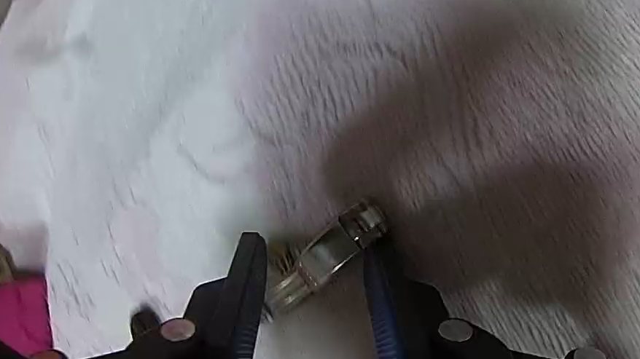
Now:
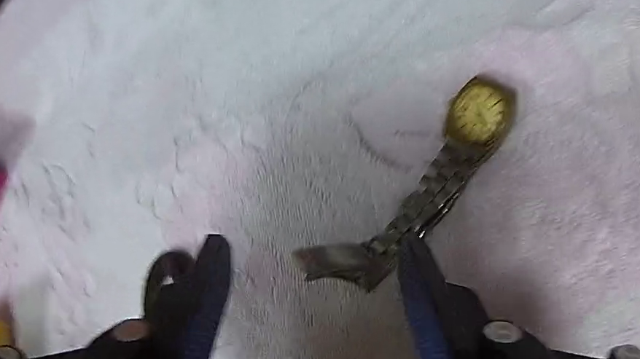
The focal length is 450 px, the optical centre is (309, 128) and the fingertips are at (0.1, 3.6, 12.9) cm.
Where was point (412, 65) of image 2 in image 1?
[207, 70]
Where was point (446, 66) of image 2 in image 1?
[229, 60]
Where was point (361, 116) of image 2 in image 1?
[186, 141]
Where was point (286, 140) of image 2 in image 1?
[154, 186]
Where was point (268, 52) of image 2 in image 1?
[134, 100]
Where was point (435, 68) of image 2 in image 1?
[222, 66]
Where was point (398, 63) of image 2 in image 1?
[199, 73]
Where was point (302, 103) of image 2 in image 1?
[152, 146]
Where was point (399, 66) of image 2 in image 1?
[200, 76]
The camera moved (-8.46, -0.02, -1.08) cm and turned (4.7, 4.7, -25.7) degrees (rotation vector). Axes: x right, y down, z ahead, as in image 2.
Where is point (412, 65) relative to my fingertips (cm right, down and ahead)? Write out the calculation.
In image 1: (207, 70)
Lens distortion: small
Corrected for the turn = (207, 70) rotated by (-4.7, -4.7, 25.7) degrees = (198, 58)
Shift in x = 198 − 412 = -214 px
Pixels from centre = 198 − 309 = -111 px
Depth = (focal length × move right − pixels from centre × move ahead) / shift = (450 × (-8.46) − (-111) × (-1.08)) / (-214) = (-3807 − 119.88) / (-214) = -3926.88 / (-214) = 18.3 cm
Right of the camera = (x − centre x) × depth / focal length = (412 − 309) × 18.3 / 450 = 4.2 cm
Down from the camera = (y − centre y) × depth / focal length = (65 − 128) × 18.3 / 450 = -2.6 cm
Offset = (right, down, depth) − fingertips = (4.2, -2.6, 18.3) − (0.1, 3.6, 12.9) = (4.1, -6.2, 5.4) cm
Between the fingers? no
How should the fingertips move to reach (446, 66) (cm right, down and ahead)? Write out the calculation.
In image 1: (229, 60)
Lens distortion: small
Corrected for the turn = (229, 60) rotated by (-4.7, -4.7, 25.7) degrees = (222, 59)
Shift in x = 222 − 446 = -224 px
Pixels from centre = 222 − 309 = -87 px
Depth = (focal length × move right − pixels from centre × move ahead) / shift = (450 × (-8.46) − (-87) × (-1.08)) / (-224) = (-3807 − 93.96) / (-224) = -3900.96 / (-224) = 17.4 cm
Right of the camera ≈ 5.5 cm
Down from the camera ≈ -2.5 cm
Offset = (right, down, depth) − fingertips = (5.5, -2.5, 17.4) − (0.1, 3.6, 12.9) = (5.4, -6.1, 4.5) cm
Between the fingers? no
